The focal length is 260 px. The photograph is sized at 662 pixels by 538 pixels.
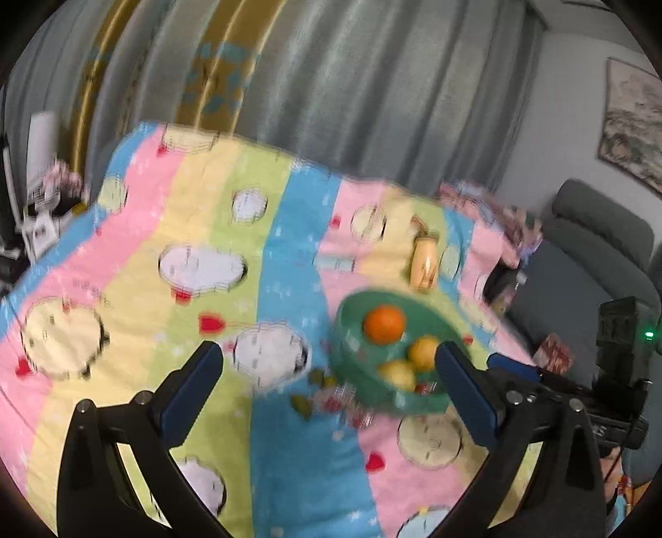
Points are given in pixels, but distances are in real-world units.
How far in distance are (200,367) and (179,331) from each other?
0.250 metres

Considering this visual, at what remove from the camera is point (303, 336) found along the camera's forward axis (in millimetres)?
360

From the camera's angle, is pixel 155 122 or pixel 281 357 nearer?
pixel 281 357

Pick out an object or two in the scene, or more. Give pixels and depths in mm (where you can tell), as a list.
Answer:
- grey sofa (599, 248)
- bowl (351, 330)
- orange (384, 324): 369 mm

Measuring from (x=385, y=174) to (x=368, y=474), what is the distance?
1065mm

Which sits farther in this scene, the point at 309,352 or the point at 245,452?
the point at 309,352

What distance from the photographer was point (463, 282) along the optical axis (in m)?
0.741

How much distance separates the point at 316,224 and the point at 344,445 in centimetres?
44.4

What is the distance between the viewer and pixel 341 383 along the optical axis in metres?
0.276

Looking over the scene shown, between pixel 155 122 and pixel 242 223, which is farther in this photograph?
pixel 155 122

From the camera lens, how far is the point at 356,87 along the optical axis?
0.789m

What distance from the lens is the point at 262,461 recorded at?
187mm

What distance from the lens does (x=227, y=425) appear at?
0.207 m

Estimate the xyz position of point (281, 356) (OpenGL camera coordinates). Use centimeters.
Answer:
(-6.7, -11.2, -31.2)

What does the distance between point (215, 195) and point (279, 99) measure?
52.0 centimetres

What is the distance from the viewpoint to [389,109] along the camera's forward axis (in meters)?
0.881

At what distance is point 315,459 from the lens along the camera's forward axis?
20.5 centimetres

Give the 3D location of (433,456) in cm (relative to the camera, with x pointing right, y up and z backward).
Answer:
(12.4, -22.7, -23.0)
